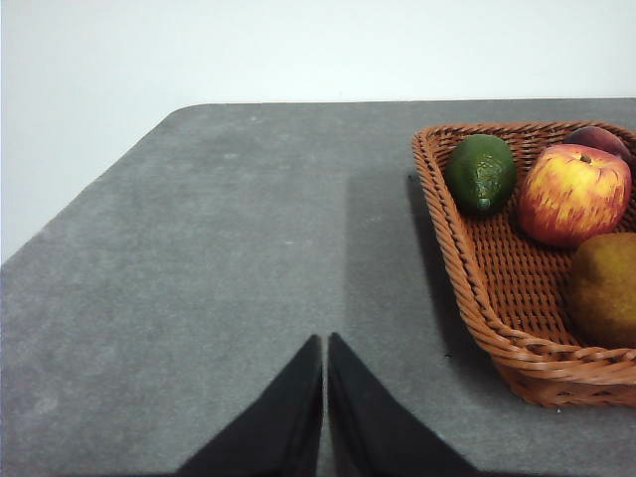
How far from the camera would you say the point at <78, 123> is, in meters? Approximately 0.736 meters.
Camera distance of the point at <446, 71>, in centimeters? Roughly 68.2 centimeters from the viewpoint.
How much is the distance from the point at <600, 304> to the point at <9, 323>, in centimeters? I get 36.3 centimeters.
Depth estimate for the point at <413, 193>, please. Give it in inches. Its depth is about 17.5 inches.
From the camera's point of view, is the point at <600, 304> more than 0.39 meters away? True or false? false
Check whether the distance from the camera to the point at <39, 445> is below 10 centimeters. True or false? false
